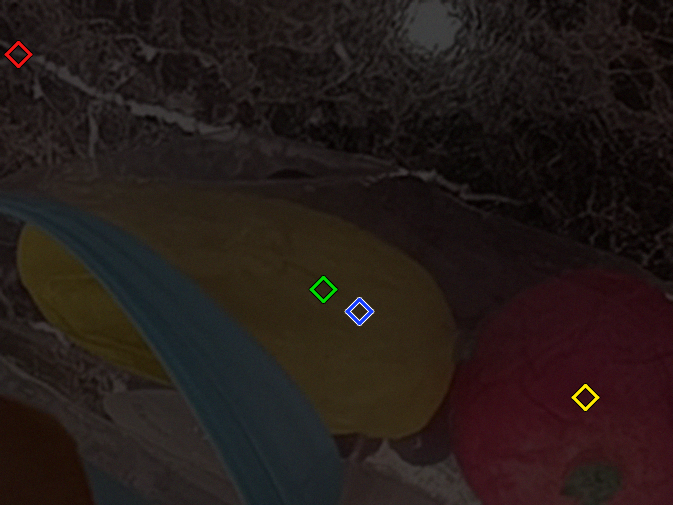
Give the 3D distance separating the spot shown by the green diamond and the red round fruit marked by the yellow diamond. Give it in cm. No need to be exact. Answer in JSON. {"value_cm": 6}
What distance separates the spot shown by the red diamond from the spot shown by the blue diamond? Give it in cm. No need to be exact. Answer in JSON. {"value_cm": 29}
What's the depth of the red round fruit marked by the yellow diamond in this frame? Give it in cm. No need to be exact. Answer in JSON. {"value_cm": 16}
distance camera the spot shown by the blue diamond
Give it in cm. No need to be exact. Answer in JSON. {"value_cm": 16}
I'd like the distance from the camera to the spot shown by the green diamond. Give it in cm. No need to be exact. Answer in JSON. {"value_cm": 16}
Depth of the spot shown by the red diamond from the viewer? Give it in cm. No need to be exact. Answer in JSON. {"value_cm": 38}
